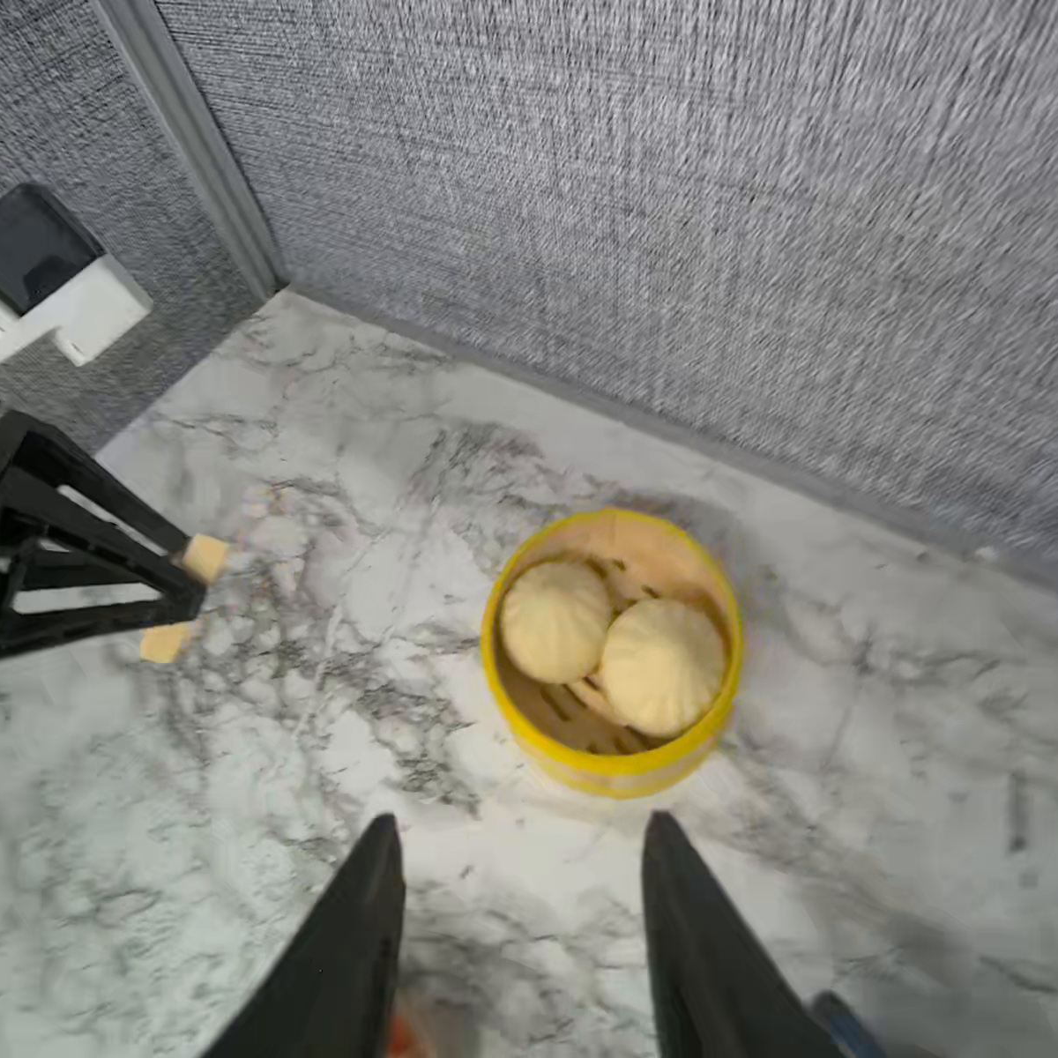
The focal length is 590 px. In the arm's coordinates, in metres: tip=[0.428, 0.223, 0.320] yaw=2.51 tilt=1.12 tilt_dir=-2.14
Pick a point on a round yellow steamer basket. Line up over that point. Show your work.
Round yellow steamer basket: at (651, 560)
Spot straight below the gripper: (593, 946)
Gap right in the picture ≈ 0.060 m
Gap up in the picture ≈ 0.215 m
Picture right, in the arm's axes = (cos(yaw), sin(yaw)) = (cos(2.51), sin(2.51)) = (-0.807, 0.590)
Picture up, in the arm's axes = (-sin(yaw), cos(yaw)) = (-0.590, -0.807)
Move = gap right × picture right + gap up × picture up = 0.060 × (-0.807, 0.590) + 0.215 × (-0.590, -0.807) = (-0.175, -0.138) m
Target = tip + move = (0.428, 0.223) + (-0.175, -0.138) = (0.253, 0.085) m
Distance to move = √((-0.175)² + (-0.138)²) = 0.223 m
Lined up before the move (within 0.02 m)? 0.223 ≥ 0.02, so no
